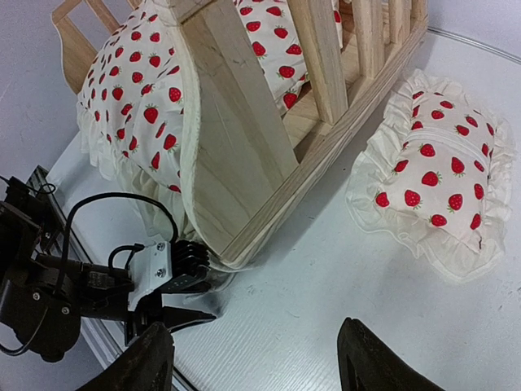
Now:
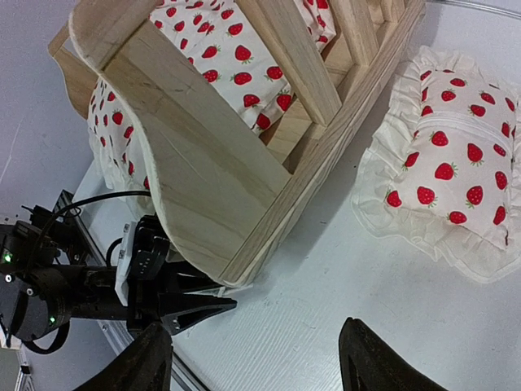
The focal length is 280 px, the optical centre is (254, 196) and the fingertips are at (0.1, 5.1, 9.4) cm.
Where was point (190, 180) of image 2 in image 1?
[223, 148]
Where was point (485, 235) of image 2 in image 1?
[462, 238]
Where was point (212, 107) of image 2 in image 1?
[256, 85]
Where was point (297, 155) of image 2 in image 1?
[304, 147]
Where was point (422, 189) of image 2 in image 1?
[409, 192]
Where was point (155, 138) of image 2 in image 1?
[206, 100]
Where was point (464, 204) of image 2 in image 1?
[446, 208]
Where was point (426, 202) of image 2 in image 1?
[412, 204]
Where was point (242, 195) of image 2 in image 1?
[259, 173]
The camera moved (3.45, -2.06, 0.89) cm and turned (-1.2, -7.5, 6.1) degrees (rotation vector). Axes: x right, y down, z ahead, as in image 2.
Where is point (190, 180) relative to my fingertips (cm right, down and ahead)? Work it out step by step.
Same point in image 1: (223, 148)
Lens distortion: small
With the camera's turn undone = (223, 148) rotated by (1.2, 7.5, -6.1) degrees = (254, 144)
Disparity in x = 254 − 190 = 64 px
Pixels from centre = 254 − 254 = 0 px
Depth = (focal length × move right − pixels from centre × move ahead) / disparity = (280 × 3.45 − 0 × 0.89) / 64 = (966 − 0) / 64 = 966 / 64 = 15.1 cm
Right of the camera ≈ -3.6 cm
Down from the camera ≈ -0.9 cm
From the fingertips = (right, down, depth) − fingertips = (-3.6, -0.9, 15.1) − (0.1, 5.1, 9.4) = (-3.7, -6.0, 5.7) cm
If I closed now, would that point be between the fingertips? no
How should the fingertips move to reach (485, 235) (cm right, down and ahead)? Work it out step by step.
Same point in image 1: (462, 238)
Lens distortion: too large to triangulate
Estimated depth ≈ 18.8 cm
Right of the camera ≈ 20.5 cm
Down from the camera ≈ 3.4 cm
From the fingertips = (right, down, depth) − fingertips = (20.5, 3.4, 18.8) − (0.1, 5.1, 9.4) = (20.4, -1.7, 9.4) cm
If I closed now, would that point be between the fingertips? no
